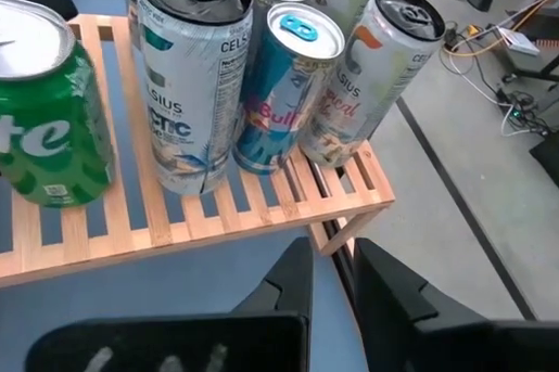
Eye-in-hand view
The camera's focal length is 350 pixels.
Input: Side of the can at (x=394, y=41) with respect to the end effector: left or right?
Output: Easy: right.
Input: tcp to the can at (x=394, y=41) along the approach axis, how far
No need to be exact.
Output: Looks like 6in.
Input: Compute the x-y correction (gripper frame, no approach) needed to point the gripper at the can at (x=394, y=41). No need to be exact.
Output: Move the gripper 2in right and 3in up.
